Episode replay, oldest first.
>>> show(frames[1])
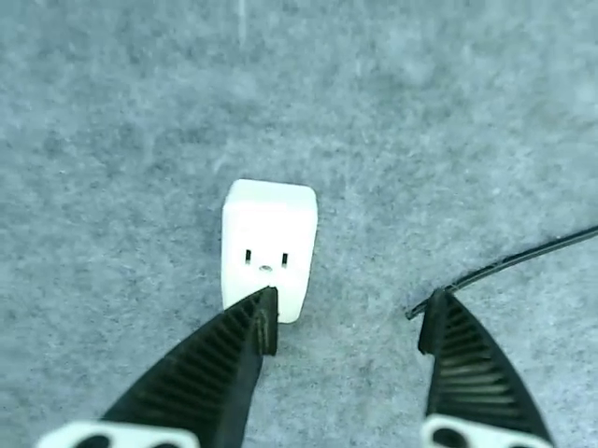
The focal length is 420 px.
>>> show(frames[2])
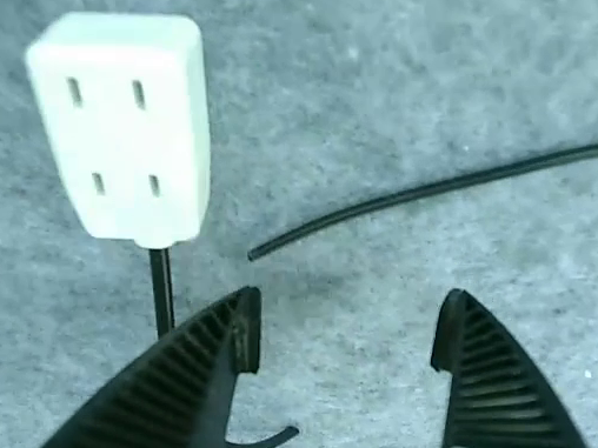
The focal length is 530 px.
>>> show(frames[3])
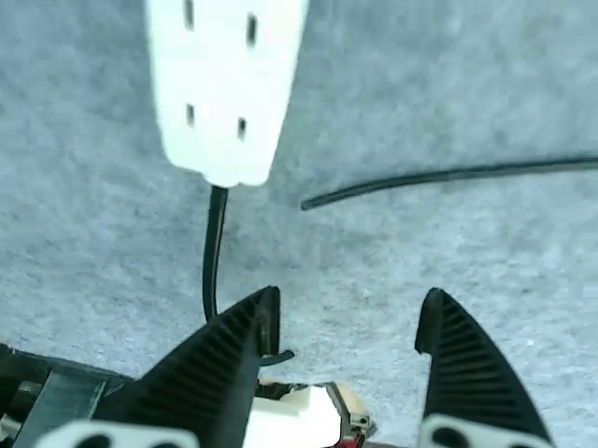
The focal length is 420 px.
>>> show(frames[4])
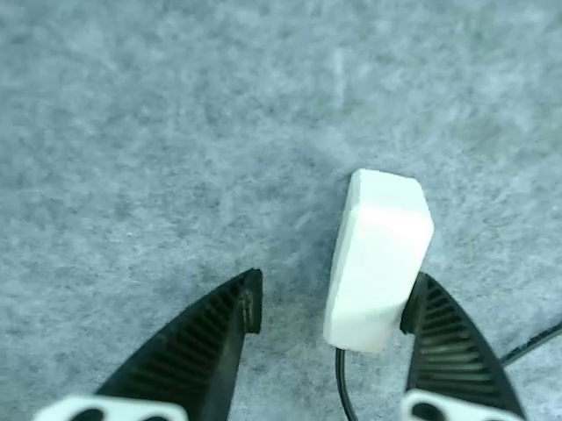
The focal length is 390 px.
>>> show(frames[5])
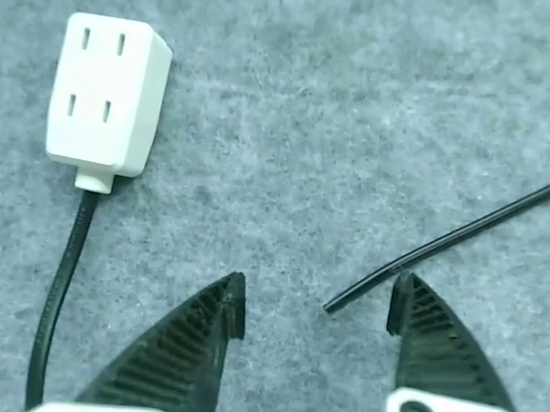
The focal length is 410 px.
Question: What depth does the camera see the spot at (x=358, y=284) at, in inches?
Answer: 5.1 inches

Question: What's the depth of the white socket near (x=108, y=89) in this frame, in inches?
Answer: 5.2 inches

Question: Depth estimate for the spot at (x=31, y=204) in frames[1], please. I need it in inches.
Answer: 5.8 inches

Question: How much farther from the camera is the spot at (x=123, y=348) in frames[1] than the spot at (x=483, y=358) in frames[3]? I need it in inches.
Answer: 3.5 inches

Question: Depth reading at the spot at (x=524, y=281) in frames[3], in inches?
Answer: 6.1 inches

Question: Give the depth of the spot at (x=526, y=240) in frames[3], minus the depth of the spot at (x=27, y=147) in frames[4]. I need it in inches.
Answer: 1.3 inches

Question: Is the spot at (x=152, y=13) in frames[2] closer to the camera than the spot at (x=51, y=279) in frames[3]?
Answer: Yes

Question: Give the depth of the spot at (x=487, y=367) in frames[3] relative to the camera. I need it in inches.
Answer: 3.5 inches

